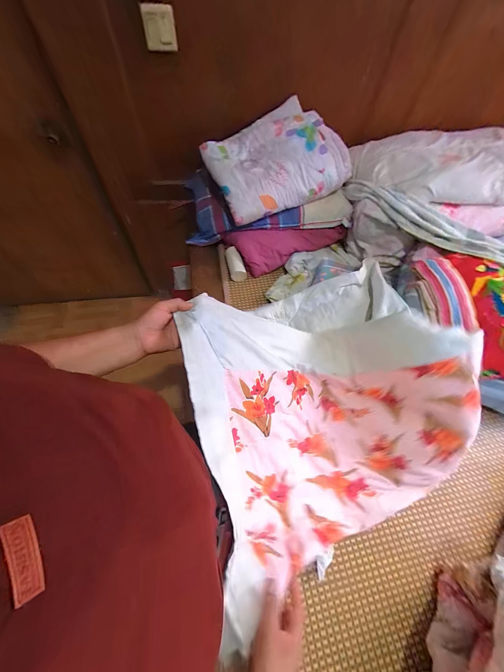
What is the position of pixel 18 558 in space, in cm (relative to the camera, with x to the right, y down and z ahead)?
(-12.6, 12.0, 13.4)

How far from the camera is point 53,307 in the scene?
1.521 metres

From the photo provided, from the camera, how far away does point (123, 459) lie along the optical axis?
0.222 meters

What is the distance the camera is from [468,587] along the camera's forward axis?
1.613 feet

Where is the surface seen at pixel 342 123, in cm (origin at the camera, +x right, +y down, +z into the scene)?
(39.4, -92.1, 107.4)

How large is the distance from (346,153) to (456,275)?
553 mm

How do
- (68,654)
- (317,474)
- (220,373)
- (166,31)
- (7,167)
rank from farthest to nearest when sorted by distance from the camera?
1. (7,167)
2. (166,31)
3. (317,474)
4. (220,373)
5. (68,654)

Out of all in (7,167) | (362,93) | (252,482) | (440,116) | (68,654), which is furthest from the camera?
(440,116)

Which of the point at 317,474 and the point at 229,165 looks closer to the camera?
the point at 317,474

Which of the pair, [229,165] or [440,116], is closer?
[229,165]

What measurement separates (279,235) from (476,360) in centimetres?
69.6

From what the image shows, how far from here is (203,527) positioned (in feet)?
0.800

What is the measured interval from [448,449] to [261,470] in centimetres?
45.1

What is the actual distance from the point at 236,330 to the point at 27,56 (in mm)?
878

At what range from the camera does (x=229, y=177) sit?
88.9cm

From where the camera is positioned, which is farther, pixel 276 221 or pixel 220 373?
pixel 276 221

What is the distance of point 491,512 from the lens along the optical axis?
1.991 ft

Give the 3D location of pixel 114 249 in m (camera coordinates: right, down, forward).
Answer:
(-0.678, -0.424, 1.215)

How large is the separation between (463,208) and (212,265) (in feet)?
2.802

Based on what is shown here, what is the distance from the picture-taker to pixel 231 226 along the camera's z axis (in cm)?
97.8

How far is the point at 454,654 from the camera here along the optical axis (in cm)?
45.0

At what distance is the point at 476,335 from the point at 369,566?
56.4cm

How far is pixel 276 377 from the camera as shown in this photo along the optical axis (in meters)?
0.545
